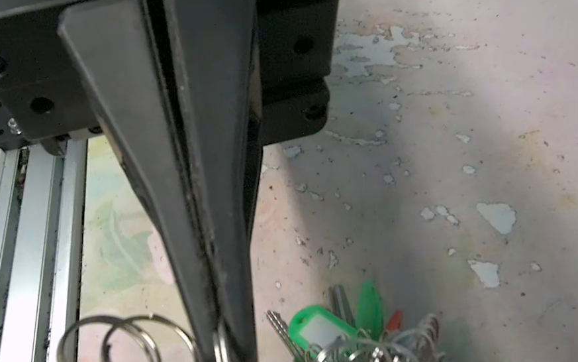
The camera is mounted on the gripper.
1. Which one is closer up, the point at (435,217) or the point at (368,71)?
the point at (435,217)
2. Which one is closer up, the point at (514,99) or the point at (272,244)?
the point at (272,244)
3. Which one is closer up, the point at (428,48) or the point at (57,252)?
the point at (57,252)
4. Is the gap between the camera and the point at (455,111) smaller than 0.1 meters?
no
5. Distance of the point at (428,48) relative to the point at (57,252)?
0.297 meters
